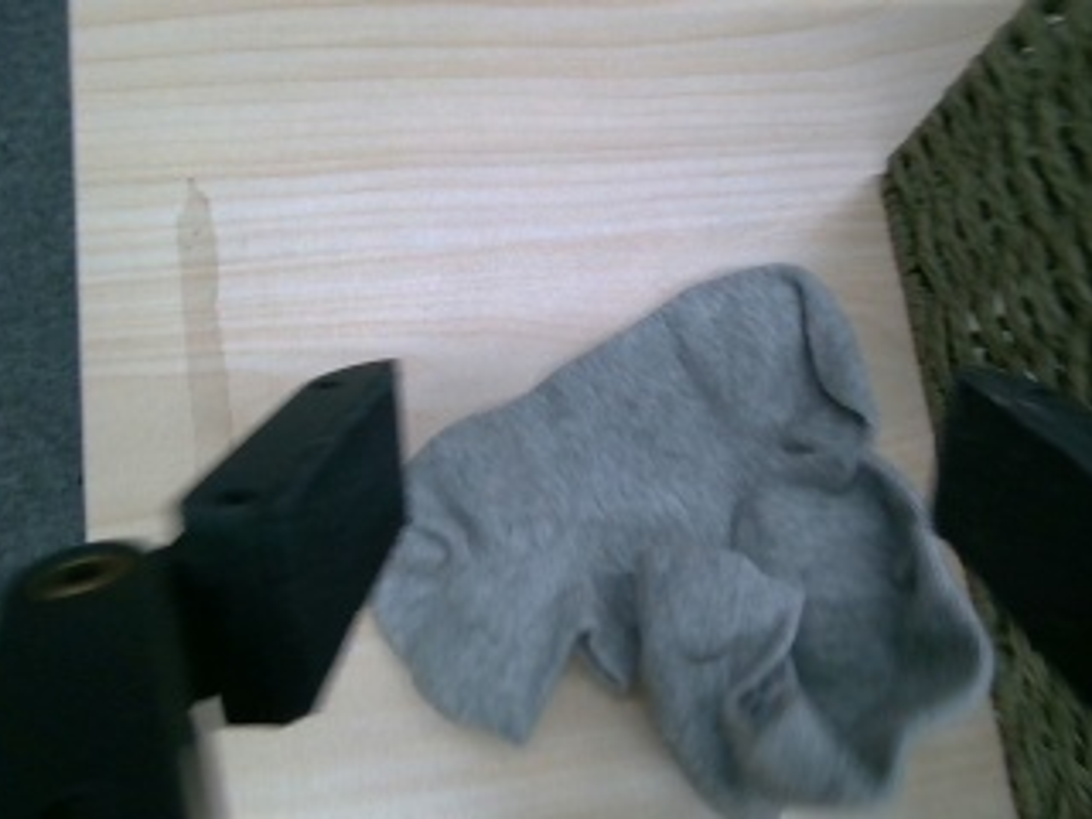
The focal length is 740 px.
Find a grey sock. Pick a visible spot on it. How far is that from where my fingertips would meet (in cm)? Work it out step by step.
Where the fingertips would meet: pixel (687, 423), depth ≈ 11.2 cm
Grey sock: pixel (667, 520), depth ≈ 20.2 cm
Ahead = object depth − fingertip depth = 20.2 − 11.2 = 9.0 cm
Right of the fingertips ≈ 0.3 cm
Down from the fingertips ≈ 2.8 cm
Straight-line distance = √(ahead² + right² + down²) = √(9.0² + 0.3² + 2.8²) = 9.4 cm
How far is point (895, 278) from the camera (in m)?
0.228
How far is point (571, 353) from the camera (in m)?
0.212
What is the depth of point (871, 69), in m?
0.240
